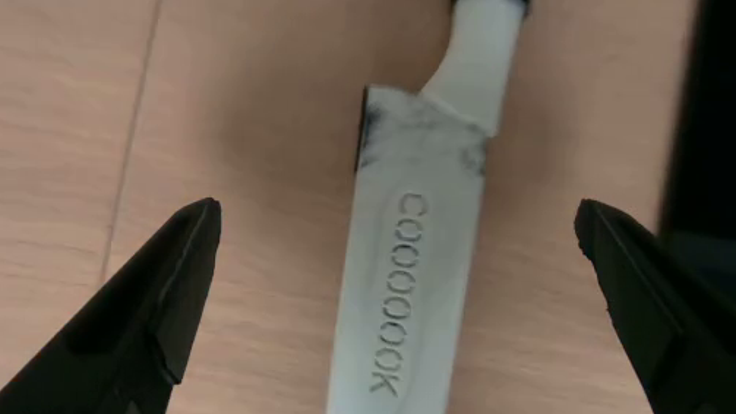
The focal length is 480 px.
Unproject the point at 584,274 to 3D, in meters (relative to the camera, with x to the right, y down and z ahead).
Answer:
(0.087, 0.027, 0.192)

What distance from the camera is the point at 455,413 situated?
0.633 ft

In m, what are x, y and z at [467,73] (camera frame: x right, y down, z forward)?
(0.035, -0.047, 0.171)

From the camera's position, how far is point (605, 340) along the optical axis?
0.630 ft

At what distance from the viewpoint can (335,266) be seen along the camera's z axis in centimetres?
18.2

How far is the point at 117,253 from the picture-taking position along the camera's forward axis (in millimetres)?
183

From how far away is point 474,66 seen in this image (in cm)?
17.2

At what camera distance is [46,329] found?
0.182 meters

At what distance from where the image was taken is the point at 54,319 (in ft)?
0.599

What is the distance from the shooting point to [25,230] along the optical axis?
0.181 m

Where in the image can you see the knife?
(404, 312)

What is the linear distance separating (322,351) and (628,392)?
0.413ft
